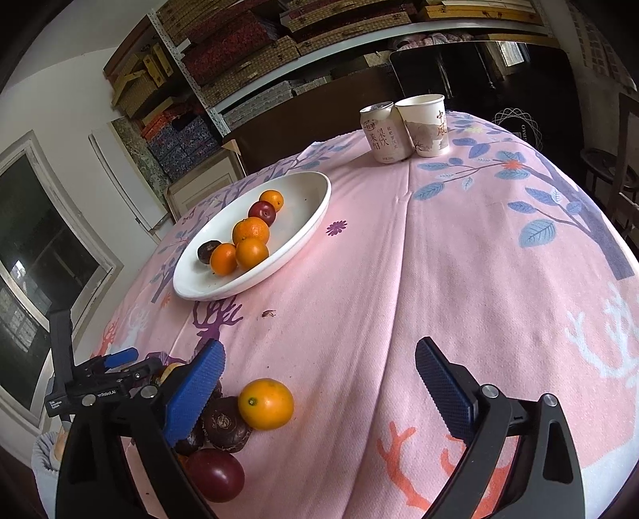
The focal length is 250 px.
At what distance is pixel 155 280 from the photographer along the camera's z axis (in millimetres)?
444

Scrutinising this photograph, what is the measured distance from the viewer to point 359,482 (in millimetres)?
99

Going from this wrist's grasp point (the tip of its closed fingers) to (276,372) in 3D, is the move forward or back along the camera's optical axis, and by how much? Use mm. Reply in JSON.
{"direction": "forward", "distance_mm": 50}

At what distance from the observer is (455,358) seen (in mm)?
126

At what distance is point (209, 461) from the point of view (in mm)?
109

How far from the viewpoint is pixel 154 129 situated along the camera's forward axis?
1154 mm

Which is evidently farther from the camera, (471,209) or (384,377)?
(471,209)

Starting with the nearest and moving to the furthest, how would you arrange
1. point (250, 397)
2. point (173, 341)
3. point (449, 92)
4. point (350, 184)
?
point (250, 397) → point (173, 341) → point (350, 184) → point (449, 92)

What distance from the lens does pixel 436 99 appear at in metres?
0.259

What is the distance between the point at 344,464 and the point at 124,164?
5.862 feet

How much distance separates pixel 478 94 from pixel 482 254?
3.405ft

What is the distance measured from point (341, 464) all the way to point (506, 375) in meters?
0.108

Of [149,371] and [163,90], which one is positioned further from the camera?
[163,90]

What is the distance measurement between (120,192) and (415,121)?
161.5cm

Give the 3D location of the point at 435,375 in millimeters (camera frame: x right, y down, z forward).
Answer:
(47, 42, 87)

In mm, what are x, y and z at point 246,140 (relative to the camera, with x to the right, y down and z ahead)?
(-388, -687, 1112)

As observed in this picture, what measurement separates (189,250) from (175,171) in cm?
143.3

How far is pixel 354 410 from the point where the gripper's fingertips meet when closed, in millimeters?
52

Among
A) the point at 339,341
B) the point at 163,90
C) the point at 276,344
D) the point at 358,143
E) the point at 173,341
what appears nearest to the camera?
the point at 339,341

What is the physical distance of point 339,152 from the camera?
45.7 centimetres

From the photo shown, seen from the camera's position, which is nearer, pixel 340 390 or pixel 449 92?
pixel 340 390

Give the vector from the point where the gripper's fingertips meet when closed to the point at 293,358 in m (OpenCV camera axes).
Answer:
(-0.023, 0.030, 0.054)

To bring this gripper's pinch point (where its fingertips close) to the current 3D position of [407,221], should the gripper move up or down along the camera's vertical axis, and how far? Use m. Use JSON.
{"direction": "up", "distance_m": 0.087}

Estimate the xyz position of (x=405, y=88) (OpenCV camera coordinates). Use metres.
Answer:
(0.345, -0.748, 0.750)

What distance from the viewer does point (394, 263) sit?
7.98 inches

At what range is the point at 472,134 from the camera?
286mm

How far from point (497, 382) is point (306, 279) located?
0.608 ft
